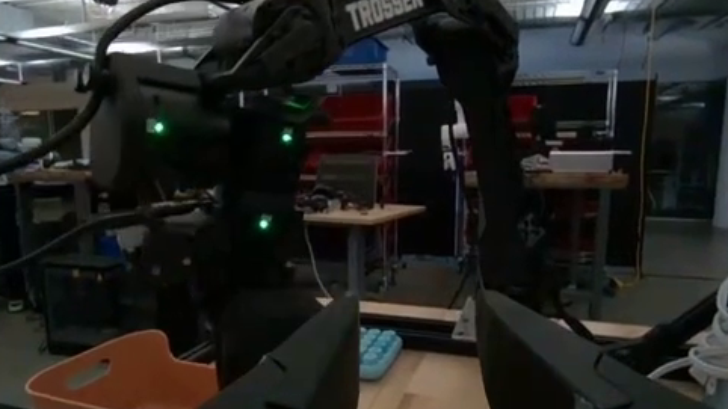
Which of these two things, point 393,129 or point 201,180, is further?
point 393,129

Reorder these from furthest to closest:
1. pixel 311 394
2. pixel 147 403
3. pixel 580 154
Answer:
pixel 580 154 → pixel 147 403 → pixel 311 394

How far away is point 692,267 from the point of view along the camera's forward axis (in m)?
3.959

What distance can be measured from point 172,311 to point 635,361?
2.209m

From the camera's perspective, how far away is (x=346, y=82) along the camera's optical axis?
12.593 ft

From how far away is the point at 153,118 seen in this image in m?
0.260

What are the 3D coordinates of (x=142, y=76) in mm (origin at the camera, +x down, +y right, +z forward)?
(-69, -119, 266)

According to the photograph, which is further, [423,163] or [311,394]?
[423,163]

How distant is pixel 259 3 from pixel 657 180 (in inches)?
200.63

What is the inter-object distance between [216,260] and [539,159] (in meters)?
2.326

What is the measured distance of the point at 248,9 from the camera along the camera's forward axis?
0.316 metres

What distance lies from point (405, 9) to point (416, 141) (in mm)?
3361

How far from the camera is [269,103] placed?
311 millimetres

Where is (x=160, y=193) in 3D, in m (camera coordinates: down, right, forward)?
(-0.006, -0.118, 0.285)

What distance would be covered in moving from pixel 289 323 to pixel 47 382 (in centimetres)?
25.1

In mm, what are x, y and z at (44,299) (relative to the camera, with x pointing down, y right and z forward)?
(534, -1791, 2703)

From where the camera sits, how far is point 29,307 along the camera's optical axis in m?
3.345

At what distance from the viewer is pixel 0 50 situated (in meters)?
5.029

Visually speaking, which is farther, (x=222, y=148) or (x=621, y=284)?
(x=621, y=284)

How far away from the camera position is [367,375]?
53.7 centimetres

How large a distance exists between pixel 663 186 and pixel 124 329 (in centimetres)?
460.8

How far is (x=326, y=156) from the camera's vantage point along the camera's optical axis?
3.539 meters

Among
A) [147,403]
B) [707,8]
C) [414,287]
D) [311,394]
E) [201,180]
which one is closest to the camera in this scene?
[311,394]
